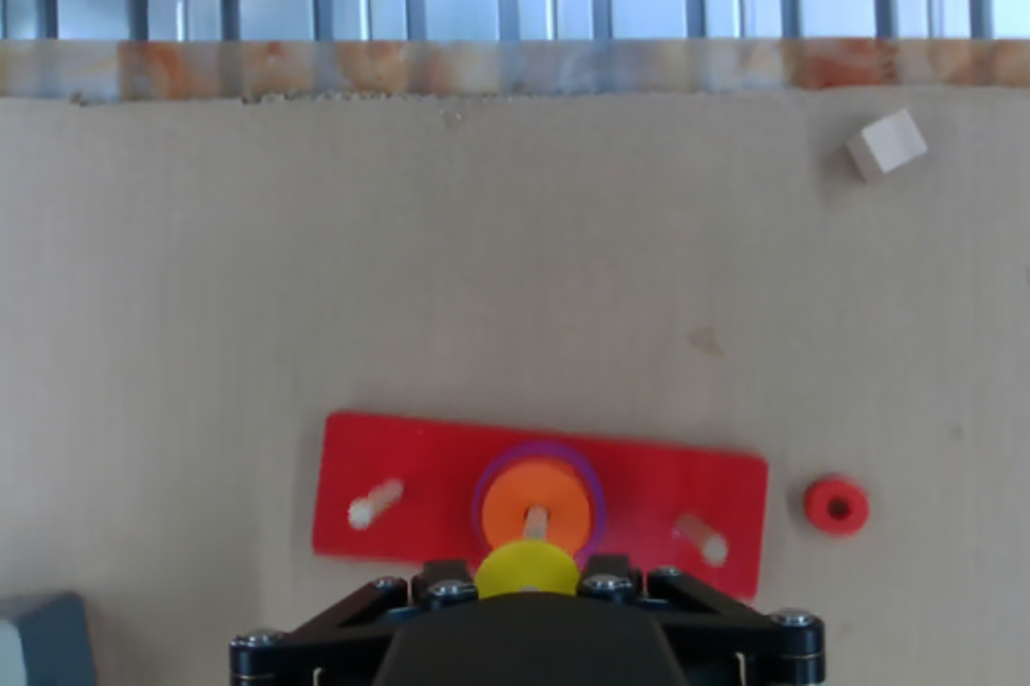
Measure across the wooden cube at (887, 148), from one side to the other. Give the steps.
Actual size ≈ 1.9 cm
Edges: (874, 123), (897, 167)
Size in pixels = √((897 − 874)² + (167 − 123)²) = 50 px
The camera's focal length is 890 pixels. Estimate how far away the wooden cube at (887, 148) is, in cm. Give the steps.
Distance from the camera = focal length × actual size / size in pixels = 890 × 1.9 / 50 = 33.8 cm
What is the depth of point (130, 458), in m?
0.370
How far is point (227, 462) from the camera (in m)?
0.369
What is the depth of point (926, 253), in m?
0.366
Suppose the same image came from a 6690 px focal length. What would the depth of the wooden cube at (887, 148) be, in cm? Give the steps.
Distance from the camera = focal length × actual size / size in pixels = 6690 × 1.9 / 50 = 254.2 cm
